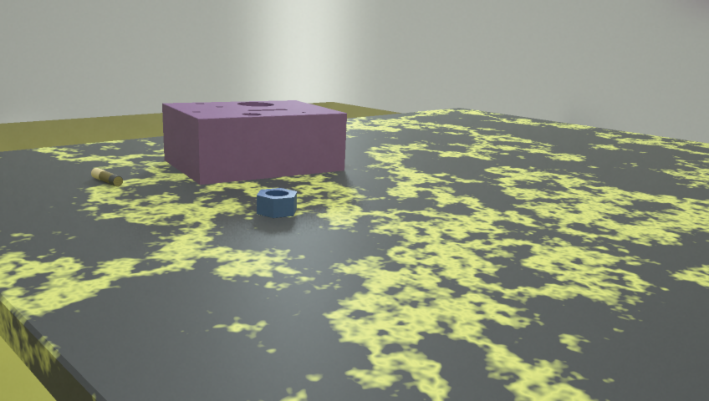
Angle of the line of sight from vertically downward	74°
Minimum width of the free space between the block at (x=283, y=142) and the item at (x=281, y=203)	0.097 meters
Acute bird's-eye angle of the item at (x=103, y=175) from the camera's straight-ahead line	50°
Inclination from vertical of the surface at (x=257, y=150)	0°
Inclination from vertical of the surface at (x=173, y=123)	0°
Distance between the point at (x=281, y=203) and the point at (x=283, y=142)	0.148 meters
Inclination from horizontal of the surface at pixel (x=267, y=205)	90°
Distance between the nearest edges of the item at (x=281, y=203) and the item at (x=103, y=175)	0.150 meters
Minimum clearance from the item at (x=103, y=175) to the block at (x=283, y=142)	0.067 meters
